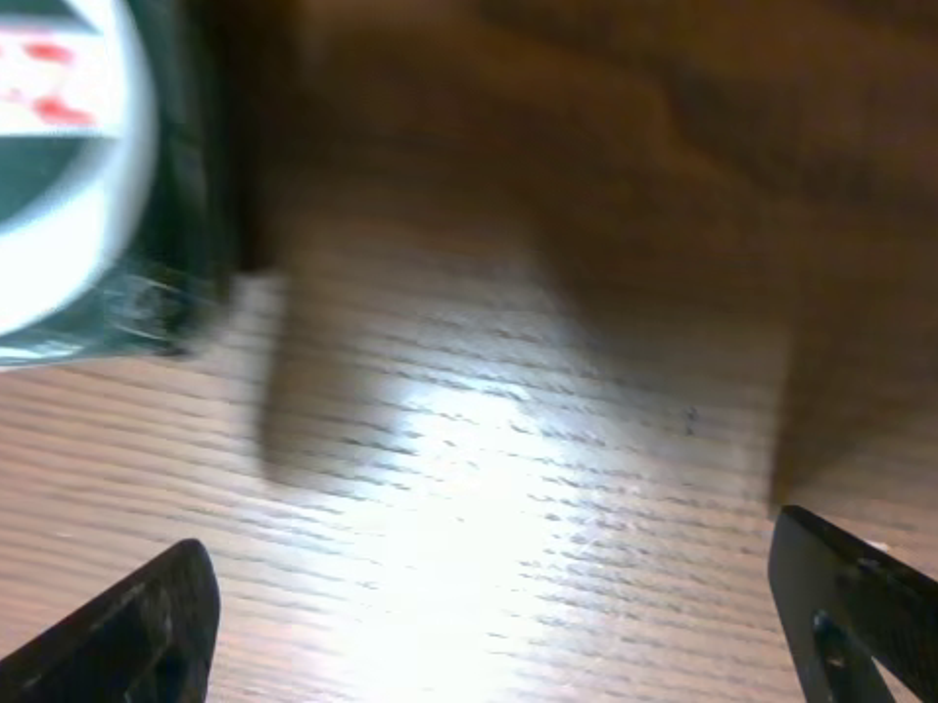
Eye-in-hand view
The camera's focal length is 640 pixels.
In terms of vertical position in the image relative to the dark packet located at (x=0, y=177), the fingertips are further down.
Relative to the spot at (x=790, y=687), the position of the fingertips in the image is higher.
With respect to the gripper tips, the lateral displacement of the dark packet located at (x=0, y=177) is 0.048 metres left.
